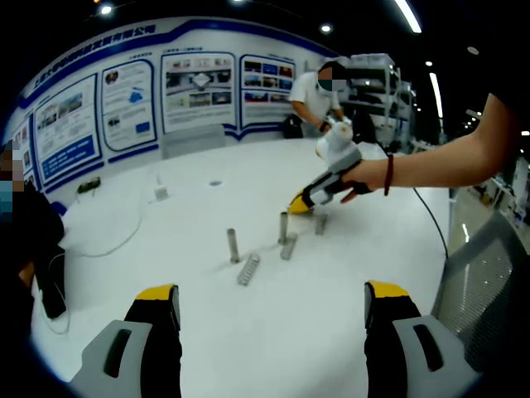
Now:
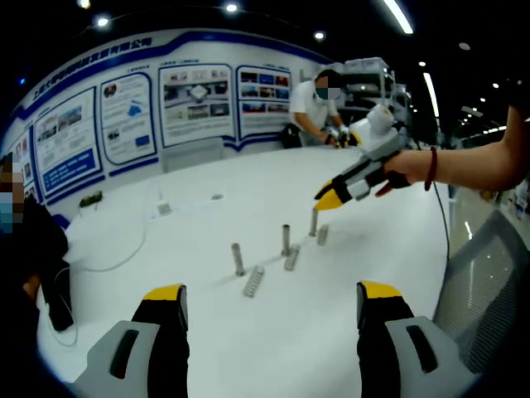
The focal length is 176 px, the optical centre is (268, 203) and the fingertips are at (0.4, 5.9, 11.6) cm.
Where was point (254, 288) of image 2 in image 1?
[249, 276]
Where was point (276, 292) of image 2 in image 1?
[271, 281]
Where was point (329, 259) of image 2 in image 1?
[326, 250]
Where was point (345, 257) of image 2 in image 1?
[343, 249]
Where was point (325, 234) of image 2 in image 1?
[324, 224]
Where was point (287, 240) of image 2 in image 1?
[285, 229]
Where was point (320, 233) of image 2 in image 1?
[319, 222]
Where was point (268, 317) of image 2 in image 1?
[263, 307]
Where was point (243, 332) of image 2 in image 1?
[236, 321]
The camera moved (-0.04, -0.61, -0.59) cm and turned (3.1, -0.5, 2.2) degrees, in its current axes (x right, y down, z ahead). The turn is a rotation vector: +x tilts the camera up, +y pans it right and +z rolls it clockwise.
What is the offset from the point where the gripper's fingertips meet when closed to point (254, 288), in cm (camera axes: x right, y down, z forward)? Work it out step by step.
Same point in image 1: (249, 276)
Lens distortion: small
With the camera's turn undone = (249, 276) rotated by (-3.1, 0.5, -2.2) degrees = (253, 288)
Disparity in x = 253 − 254 = -1 px, too small to triangulate
Depth by eye ≈ 23.0 cm
Right of the camera ≈ -2.1 cm
Down from the camera ≈ 12.1 cm
From the fingertips = (right, down, depth) − fingertips = (-2.1, 12.1, 23.0) − (0.4, 5.9, 11.6) = (-2.5, 6.2, 11.4) cm
Between the fingers? no
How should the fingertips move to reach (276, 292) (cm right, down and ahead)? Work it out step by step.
Same point in image 1: (271, 281)
Lens distortion: small
With the camera's turn undone = (271, 281) rotated by (-3.1, 0.5, -2.2) degrees = (276, 292)
Disparity in x = 276 − 276 = 0 px, too small to triangulate
Depth by eye ≈ 22.6 cm
Right of the camera ≈ 1.0 cm
Down from the camera ≈ 12.5 cm
From the fingertips = (right, down, depth) − fingertips = (1.0, 12.5, 22.6) − (0.4, 5.9, 11.6) = (0.6, 6.6, 11.0) cm
Between the fingers? no
